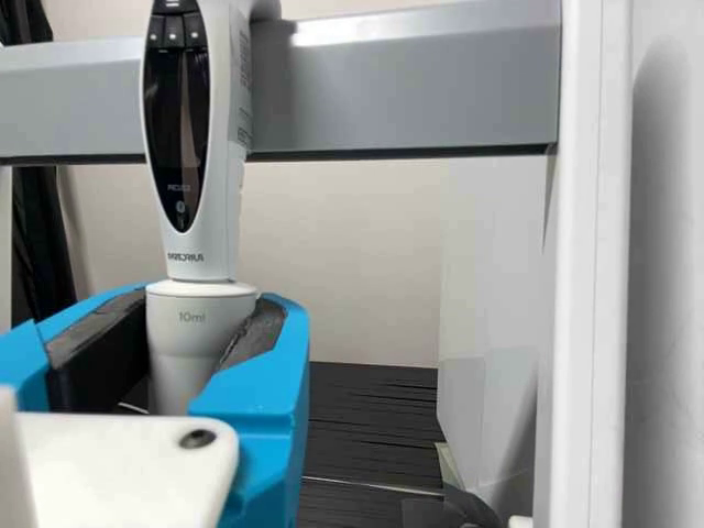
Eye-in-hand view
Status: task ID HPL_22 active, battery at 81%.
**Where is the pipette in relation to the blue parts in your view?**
The pipette is between the blue gripper jaws.

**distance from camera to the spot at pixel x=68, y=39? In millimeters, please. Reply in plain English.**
974 millimeters, roughly.

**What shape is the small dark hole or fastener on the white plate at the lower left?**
Oval

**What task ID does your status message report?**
The task ID is HPL_22.

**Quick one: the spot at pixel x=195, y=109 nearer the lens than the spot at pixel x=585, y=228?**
yep

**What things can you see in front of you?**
Pipette, blue gripper jaws, grey rail, white post

